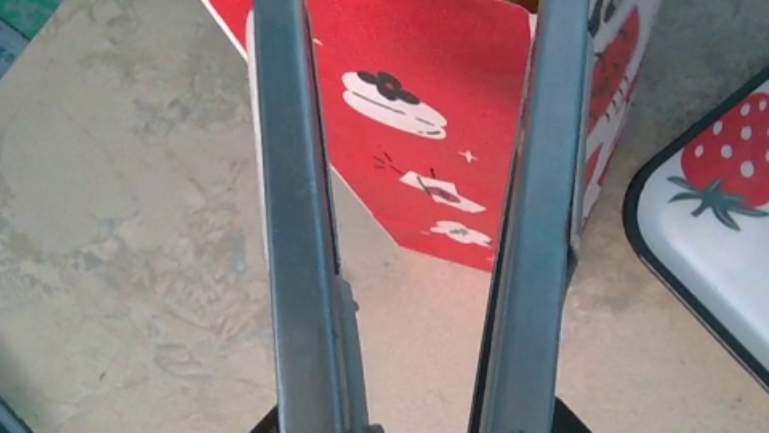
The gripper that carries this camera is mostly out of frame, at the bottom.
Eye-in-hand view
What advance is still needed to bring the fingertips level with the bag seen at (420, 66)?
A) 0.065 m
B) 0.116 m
B)
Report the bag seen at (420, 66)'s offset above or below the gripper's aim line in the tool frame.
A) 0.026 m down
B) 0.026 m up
B)
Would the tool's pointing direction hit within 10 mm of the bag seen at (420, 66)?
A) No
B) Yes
A)
